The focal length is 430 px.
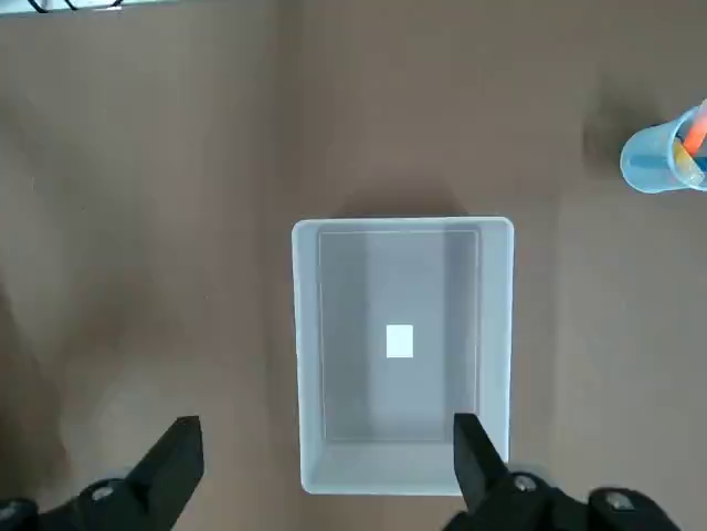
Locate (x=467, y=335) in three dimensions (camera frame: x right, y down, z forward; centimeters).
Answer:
(15.1, 9.1, 57.2)

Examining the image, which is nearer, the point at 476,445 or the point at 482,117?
the point at 476,445

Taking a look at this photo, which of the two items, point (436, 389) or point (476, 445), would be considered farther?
point (436, 389)

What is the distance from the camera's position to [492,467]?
0.11 m

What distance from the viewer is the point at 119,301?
595mm

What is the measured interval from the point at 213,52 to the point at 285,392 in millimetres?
464

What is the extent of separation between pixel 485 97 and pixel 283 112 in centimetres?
26.0

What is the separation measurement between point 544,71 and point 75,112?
617 mm

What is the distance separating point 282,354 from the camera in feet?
1.93

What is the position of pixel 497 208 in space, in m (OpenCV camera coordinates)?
(0.185, -0.076, 0.554)

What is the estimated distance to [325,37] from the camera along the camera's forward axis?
54.5 centimetres

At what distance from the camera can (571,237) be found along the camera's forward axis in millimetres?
552

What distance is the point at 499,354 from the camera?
500mm

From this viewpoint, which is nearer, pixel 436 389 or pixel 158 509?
pixel 158 509

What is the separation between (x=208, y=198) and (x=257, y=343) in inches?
8.19

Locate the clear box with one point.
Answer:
[303,353]

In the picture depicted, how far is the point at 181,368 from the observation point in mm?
600

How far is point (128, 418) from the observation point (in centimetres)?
61.1
